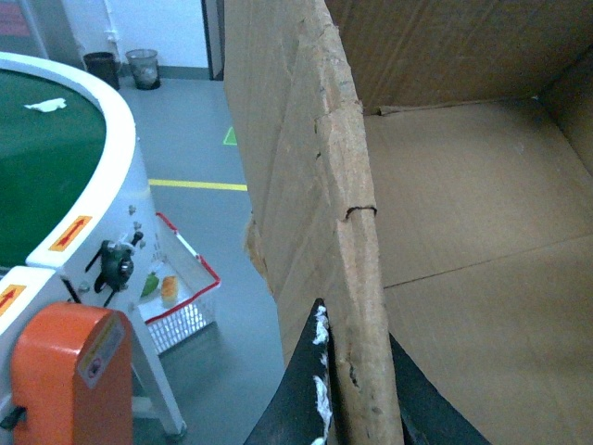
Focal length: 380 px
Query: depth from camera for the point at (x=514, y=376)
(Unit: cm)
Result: approx. 24.9 centimeters
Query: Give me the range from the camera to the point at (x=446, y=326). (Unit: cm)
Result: approx. 25.7 centimeters
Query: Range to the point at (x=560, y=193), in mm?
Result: approx. 329 millimeters
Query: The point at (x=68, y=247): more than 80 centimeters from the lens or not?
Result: no
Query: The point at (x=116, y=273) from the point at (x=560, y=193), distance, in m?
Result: approx. 0.610 meters
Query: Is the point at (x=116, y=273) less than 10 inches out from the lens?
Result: no
